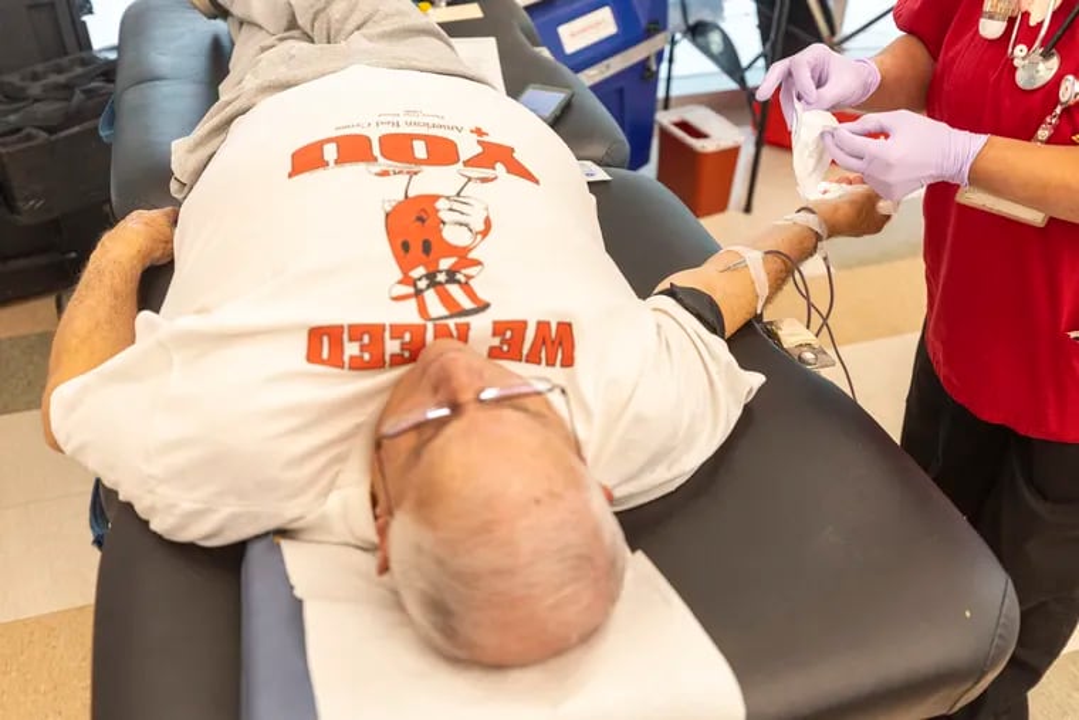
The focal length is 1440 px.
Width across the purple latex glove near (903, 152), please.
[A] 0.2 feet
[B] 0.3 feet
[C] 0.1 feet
B
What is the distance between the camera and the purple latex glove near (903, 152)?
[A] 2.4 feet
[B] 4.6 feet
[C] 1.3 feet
B
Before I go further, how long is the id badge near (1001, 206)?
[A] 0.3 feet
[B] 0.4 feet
A
